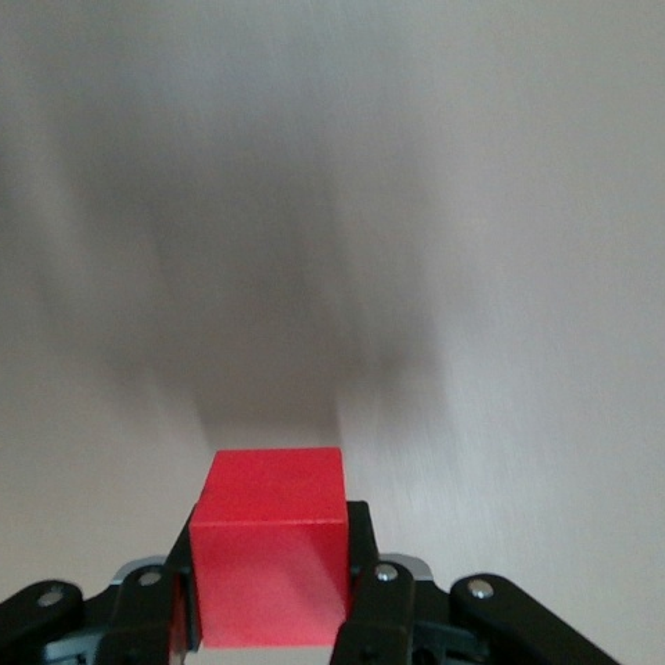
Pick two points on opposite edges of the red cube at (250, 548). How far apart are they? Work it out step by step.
Physical span ≈ 3.4 cm
Opposite edges: (192, 550), (348, 546)
Apparent span = √((348 - 192)² + (550 - 546)²) = 156 px
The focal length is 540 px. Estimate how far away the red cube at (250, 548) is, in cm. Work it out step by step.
Depth = focal length × physical span / apparent span = 540 × 3.4 / 156 = 11.8 cm
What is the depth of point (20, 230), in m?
0.202
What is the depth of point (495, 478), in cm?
19.9
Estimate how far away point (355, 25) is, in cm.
18.6
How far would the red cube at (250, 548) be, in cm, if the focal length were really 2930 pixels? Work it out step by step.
Depth = focal length × physical span / apparent span = 2930 × 3.4 / 156 = 63.9 cm
